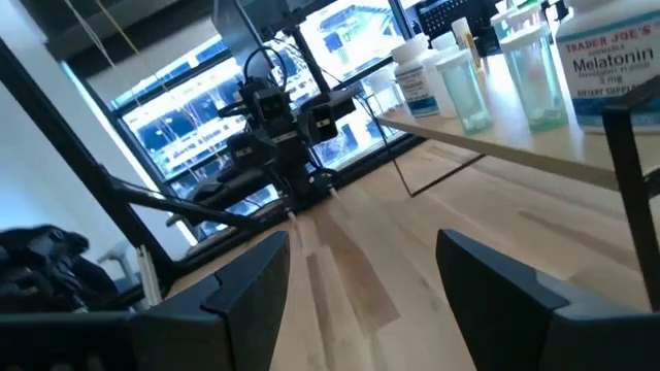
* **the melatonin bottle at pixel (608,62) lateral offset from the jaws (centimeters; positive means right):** 11.6
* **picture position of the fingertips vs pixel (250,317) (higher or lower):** higher
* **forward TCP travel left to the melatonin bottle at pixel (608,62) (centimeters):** 6.9
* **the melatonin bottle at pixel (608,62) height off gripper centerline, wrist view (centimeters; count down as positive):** -5.6
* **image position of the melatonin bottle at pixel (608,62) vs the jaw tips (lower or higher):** higher
